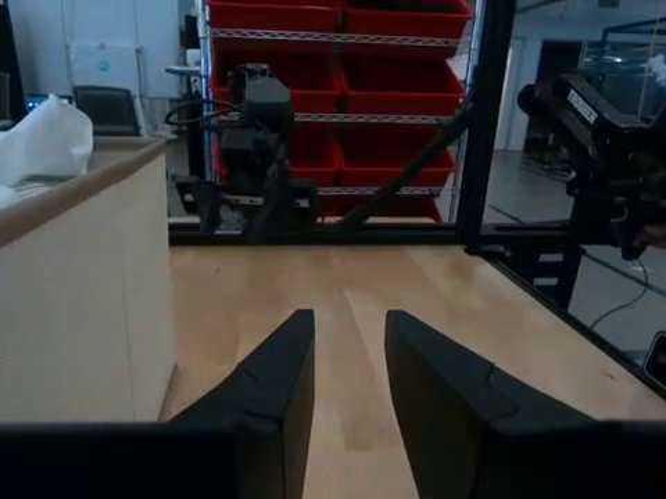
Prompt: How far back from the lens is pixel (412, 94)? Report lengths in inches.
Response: 75.4 in

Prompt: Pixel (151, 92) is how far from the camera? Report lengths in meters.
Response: 3.495 m

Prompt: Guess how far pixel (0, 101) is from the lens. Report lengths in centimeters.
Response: 285.4 cm

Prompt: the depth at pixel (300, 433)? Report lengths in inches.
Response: 2.9 in

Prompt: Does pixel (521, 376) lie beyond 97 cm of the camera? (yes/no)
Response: No

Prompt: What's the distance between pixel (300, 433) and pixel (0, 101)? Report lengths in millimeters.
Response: 3677 mm

